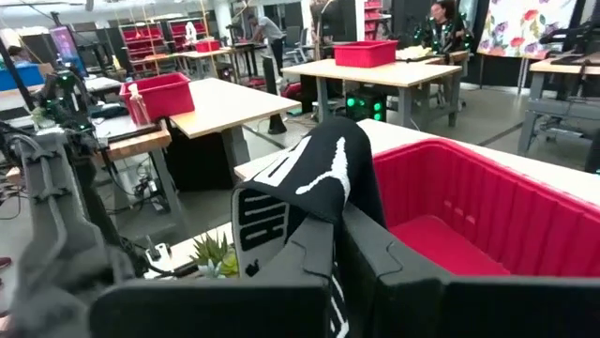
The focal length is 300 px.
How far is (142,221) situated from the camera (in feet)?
7.780

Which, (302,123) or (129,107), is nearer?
(129,107)

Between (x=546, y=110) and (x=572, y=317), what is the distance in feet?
10.251

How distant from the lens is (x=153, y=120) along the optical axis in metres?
1.977

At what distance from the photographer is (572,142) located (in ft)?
8.970

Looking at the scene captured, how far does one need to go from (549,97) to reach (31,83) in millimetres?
4444

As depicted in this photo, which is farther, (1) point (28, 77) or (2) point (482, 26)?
(2) point (482, 26)

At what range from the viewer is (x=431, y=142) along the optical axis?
674 mm

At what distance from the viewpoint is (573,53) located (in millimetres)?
2315

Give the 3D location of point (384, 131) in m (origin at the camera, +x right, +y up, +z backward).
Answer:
(0.394, 0.167, -1.371)

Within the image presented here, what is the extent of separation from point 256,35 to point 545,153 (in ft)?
13.574

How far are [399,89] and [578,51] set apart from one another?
137.0 centimetres

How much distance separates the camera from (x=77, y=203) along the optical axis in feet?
1.079

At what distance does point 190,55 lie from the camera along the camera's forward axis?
4929mm

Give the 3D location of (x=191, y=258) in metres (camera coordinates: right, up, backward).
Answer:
(-0.263, -0.223, -0.757)

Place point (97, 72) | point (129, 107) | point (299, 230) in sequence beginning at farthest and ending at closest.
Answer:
1. point (97, 72)
2. point (129, 107)
3. point (299, 230)

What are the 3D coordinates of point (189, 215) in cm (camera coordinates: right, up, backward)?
(-93.8, -40.6, -265.4)

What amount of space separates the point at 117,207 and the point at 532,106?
140.37 inches

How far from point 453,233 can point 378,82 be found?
1985mm

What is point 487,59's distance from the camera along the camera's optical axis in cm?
443.5

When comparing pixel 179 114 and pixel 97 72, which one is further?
pixel 97 72

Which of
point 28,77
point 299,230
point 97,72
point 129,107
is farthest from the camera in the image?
point 97,72

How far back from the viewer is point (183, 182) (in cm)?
305.1
